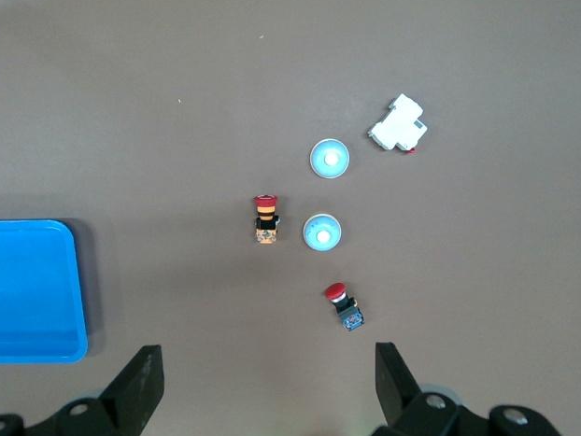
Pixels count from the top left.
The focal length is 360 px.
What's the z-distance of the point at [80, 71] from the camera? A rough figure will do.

59 cm.

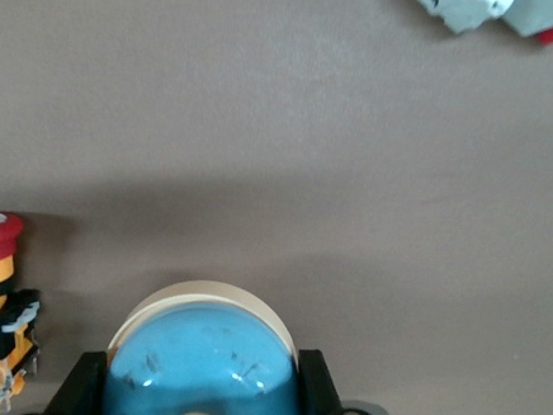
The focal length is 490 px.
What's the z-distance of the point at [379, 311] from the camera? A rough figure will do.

22 cm.

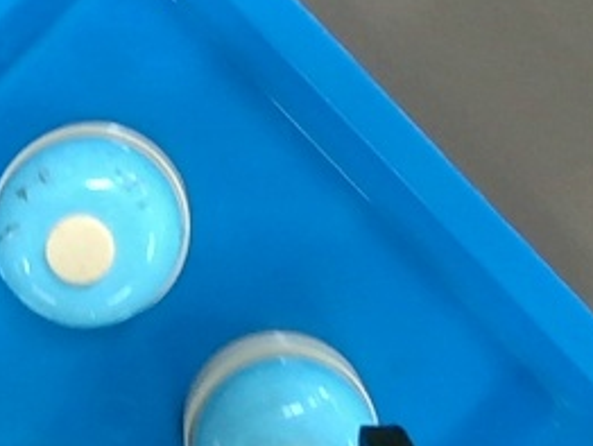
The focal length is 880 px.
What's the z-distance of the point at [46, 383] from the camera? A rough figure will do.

30 cm.

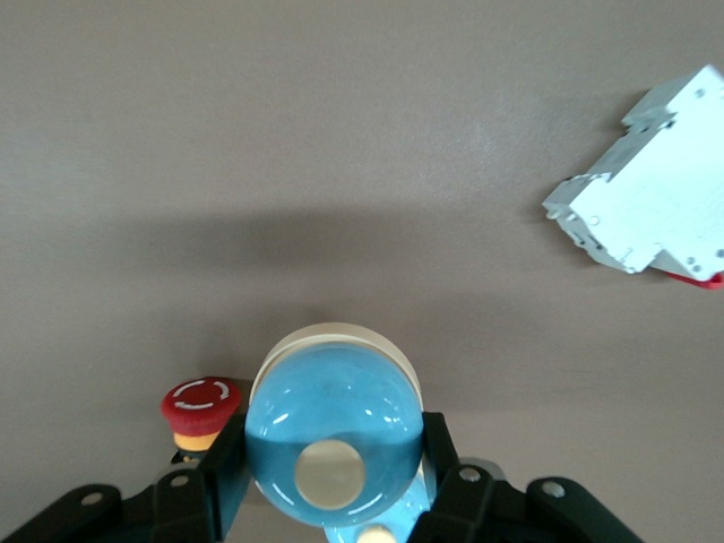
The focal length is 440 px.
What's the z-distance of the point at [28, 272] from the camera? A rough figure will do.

24 cm.

